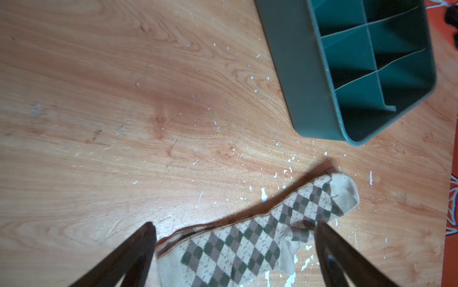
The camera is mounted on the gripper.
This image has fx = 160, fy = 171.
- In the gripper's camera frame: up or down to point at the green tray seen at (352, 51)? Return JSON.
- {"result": "up"}
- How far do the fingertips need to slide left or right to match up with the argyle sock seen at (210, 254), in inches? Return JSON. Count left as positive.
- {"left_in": 1.0}
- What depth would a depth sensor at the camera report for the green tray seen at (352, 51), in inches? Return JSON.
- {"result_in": 9.2}
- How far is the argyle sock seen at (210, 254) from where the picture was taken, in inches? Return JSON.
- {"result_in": 7.8}
